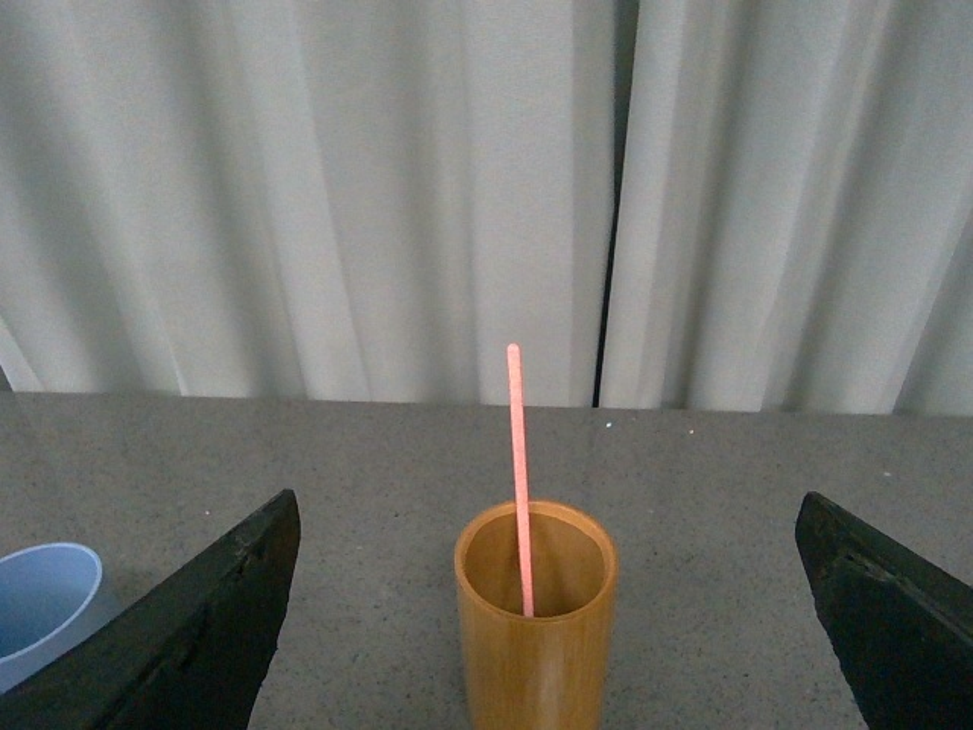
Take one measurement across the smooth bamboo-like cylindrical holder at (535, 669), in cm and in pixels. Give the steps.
Real size ≈ 7.3 cm
Edges: (459, 615), (613, 615)
Apparent size = 613 − 459 = 154 px
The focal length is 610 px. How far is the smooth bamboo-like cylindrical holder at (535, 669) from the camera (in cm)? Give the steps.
Distance from the camera = focal length × real size ÷ apparent size = 610 × 7.3 ÷ 154 = 28.9 cm
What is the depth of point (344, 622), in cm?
41.8
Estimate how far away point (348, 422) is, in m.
0.633
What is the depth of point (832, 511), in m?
0.092
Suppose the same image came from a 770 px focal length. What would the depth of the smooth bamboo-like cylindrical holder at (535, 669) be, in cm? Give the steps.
Distance from the camera = focal length × real size ÷ apparent size = 770 × 7.3 ÷ 154 = 36.5 cm
